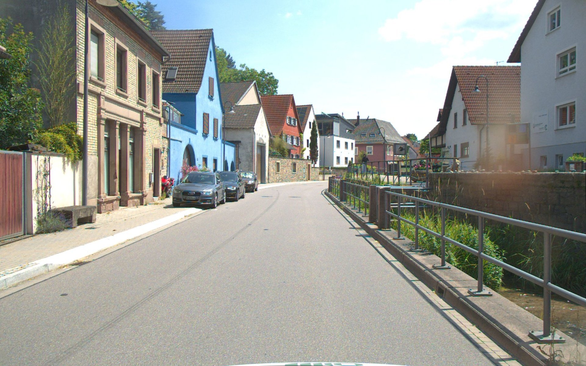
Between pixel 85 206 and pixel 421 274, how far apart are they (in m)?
10.7

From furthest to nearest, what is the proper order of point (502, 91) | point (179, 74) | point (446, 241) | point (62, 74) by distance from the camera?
point (502, 91) > point (179, 74) > point (62, 74) > point (446, 241)

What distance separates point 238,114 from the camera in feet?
171

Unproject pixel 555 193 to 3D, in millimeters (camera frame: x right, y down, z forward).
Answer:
(5326, 267, 10203)

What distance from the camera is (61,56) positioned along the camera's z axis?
46.4 ft

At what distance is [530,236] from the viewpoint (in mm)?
10373

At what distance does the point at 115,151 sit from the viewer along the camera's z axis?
1841cm

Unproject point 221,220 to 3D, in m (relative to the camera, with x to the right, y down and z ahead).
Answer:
(-2.51, 1.27, 16.11)

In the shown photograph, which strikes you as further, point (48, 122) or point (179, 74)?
point (179, 74)

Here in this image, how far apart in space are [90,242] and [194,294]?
4.92 m

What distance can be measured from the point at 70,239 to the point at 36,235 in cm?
169

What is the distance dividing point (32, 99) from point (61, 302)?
869cm

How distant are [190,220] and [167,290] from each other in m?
9.36

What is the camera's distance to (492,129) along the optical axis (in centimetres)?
3827

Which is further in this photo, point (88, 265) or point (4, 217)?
point (4, 217)

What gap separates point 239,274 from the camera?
25.9 feet

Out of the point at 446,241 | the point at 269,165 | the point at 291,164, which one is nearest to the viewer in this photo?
the point at 446,241

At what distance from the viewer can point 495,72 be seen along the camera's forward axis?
138ft

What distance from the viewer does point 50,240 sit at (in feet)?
36.1

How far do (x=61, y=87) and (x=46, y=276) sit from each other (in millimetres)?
8654

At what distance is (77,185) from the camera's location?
48.9ft

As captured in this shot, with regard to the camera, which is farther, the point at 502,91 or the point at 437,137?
the point at 437,137

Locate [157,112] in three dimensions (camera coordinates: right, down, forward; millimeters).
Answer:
(-6704, -3091, 23553)
